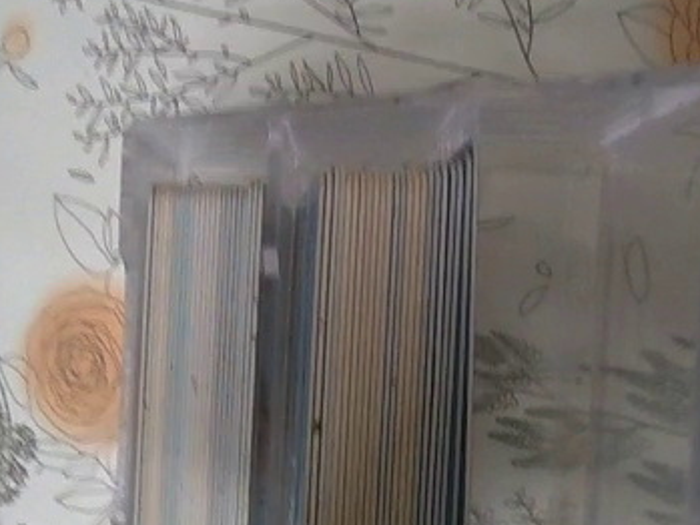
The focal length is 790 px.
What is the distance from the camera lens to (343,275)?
10.9cm

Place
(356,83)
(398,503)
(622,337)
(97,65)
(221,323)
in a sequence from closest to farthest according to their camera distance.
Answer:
1. (398,503)
2. (221,323)
3. (622,337)
4. (356,83)
5. (97,65)

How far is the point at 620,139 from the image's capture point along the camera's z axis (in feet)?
0.53

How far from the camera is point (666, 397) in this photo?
0.15 metres

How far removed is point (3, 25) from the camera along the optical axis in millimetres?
212

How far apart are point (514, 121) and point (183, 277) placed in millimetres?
80

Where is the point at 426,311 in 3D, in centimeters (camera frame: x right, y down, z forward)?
(1.0, 0.7, 10.6)

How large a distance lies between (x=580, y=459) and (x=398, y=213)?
8.0 cm

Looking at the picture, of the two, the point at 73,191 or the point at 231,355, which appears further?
the point at 73,191

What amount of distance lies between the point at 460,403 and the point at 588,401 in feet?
0.22

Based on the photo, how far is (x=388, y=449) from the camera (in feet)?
0.35

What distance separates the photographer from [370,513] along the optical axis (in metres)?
0.11

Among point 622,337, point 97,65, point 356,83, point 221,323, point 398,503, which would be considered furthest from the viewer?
point 97,65

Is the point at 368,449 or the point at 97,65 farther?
the point at 97,65

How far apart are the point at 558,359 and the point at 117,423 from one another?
109 millimetres

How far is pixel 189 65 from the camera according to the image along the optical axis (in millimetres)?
193

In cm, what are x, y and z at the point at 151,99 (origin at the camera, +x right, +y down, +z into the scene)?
(-4.9, -4.0, 19.6)

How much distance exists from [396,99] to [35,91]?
0.327 feet

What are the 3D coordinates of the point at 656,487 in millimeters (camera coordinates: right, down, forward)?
(61, 45, 154)

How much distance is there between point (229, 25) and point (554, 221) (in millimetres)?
90

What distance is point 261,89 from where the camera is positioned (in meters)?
0.19

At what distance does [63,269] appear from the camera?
0.20m

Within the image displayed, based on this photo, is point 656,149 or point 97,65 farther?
point 97,65
